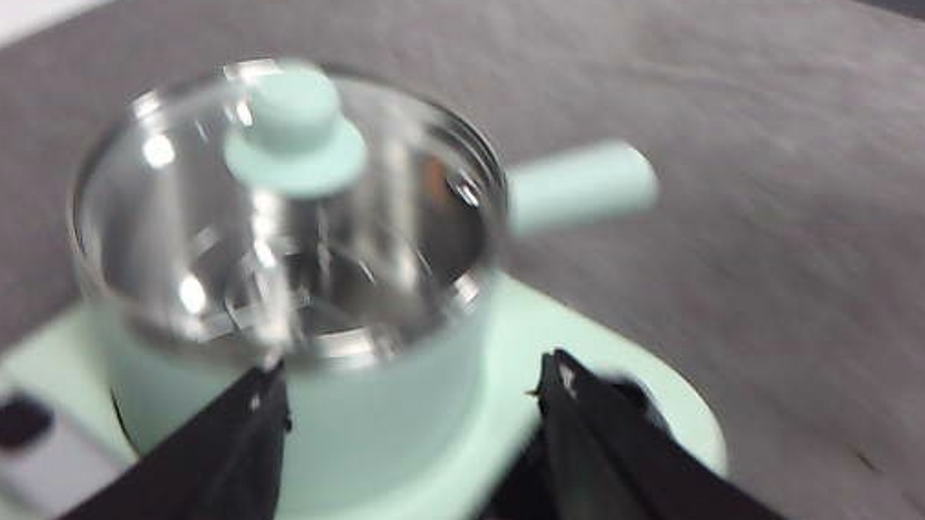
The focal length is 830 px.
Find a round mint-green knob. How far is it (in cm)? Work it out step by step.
Location: (295, 151)
Endpoints: (258, 82), (318, 197)
Size in the image = √((318 - 258)² + (197 - 82)²) = 130 px
Actual size ≈ 4.5 cm
Depth = focal length × actual size / size in the image = 830 × 4.5 / 130 = 28.7 cm
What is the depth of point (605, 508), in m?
0.09
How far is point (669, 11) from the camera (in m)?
0.74
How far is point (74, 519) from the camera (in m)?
0.08
